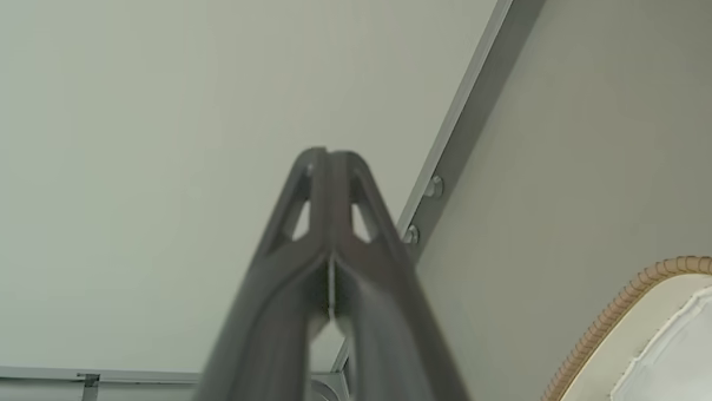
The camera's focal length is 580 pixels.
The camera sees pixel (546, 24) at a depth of 0.751 m.
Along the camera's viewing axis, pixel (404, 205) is 0.885 m out.
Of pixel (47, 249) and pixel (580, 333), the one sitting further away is pixel (47, 249).
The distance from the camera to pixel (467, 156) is 0.889 m.
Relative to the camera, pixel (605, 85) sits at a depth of 0.655 m.
